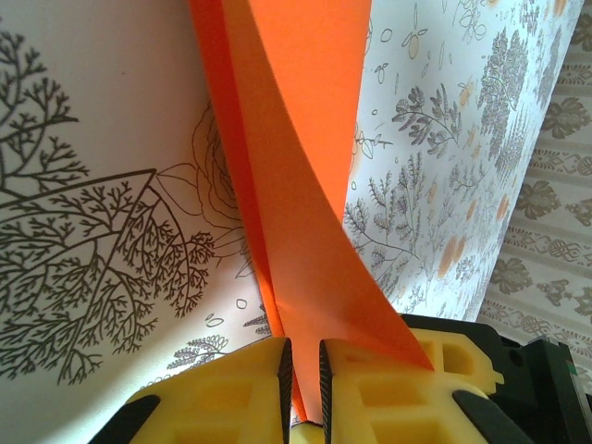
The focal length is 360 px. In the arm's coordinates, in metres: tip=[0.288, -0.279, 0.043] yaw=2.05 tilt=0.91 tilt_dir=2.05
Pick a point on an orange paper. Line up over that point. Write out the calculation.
Orange paper: at (282, 60)
Where the gripper would land: (232, 312)
Gap right in the picture ≈ 0.022 m
Gap up in the picture ≈ 0.069 m
Picture right, in the arm's axes = (cos(yaw), sin(yaw)) = (cos(2.05), sin(2.05)) = (-0.461, 0.887)
Picture up, in the arm's axes = (-sin(yaw), cos(yaw)) = (-0.887, -0.461)
Move = gap right × picture right + gap up × picture up = 0.022 × (-0.461, 0.887) + 0.069 × (-0.887, -0.461) = (-0.071, -0.012) m
Target = tip + move = (0.288, -0.279) + (-0.071, -0.012) = (0.217, -0.291) m
Length of the move = √((-0.071)² + (-0.012)²) = 0.072 m
Already lined up (within 0.02 m)? 0.072 ≥ 0.02, so no
